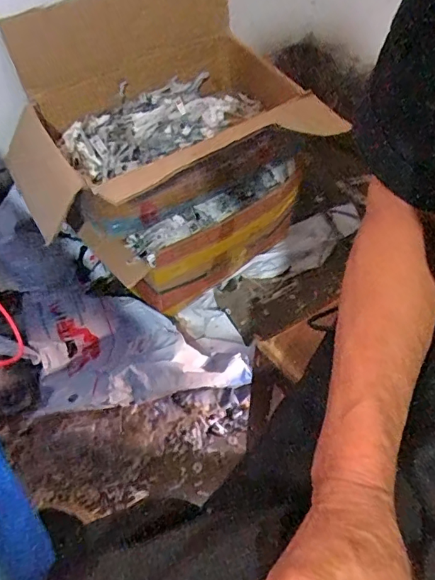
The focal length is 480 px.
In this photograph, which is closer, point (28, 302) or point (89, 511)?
point (89, 511)

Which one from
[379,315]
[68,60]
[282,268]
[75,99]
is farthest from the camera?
[282,268]

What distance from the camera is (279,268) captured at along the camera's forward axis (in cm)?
117.6

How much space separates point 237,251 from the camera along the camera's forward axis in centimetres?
106.7

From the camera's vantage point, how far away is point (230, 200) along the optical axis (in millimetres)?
975

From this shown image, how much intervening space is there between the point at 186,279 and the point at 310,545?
2.538ft

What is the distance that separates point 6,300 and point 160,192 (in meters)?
0.416

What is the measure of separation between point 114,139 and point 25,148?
173 millimetres

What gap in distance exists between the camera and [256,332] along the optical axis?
3.628 ft

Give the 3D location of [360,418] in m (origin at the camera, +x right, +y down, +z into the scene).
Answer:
(0.093, 0.083, 0.314)

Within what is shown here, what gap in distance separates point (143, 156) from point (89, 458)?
0.593 m

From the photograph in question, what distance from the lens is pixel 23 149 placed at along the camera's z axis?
879mm

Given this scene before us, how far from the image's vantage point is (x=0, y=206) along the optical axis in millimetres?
970

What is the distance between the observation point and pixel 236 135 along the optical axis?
78.5 cm

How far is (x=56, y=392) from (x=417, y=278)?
773 mm

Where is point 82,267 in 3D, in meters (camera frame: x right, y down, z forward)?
(-0.314, -0.053, 1.120)

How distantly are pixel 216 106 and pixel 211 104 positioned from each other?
0.012 m

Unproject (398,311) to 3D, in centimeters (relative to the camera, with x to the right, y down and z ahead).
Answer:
(12.9, 1.5, 34.0)

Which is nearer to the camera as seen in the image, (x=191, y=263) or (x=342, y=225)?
(x=191, y=263)

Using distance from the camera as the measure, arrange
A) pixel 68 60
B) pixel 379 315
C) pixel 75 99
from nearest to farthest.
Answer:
1. pixel 379 315
2. pixel 68 60
3. pixel 75 99

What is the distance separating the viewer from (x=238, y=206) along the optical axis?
97.3 cm

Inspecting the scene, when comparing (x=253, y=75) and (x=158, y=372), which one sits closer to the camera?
(x=158, y=372)

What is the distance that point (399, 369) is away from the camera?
0.331m
